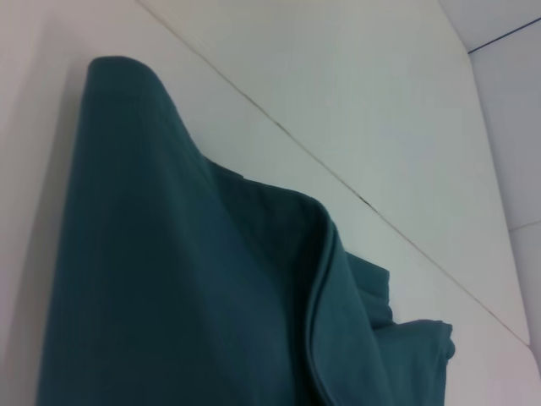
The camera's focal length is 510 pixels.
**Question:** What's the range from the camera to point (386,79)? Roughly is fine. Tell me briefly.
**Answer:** Approximately 0.55 m.

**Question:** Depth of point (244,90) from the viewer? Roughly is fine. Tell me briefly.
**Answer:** Point (244,90) sits about 0.32 m away.

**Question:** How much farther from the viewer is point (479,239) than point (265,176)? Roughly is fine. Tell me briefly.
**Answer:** Just about 0.35 m.

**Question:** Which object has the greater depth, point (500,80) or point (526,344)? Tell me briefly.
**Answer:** It's point (500,80).

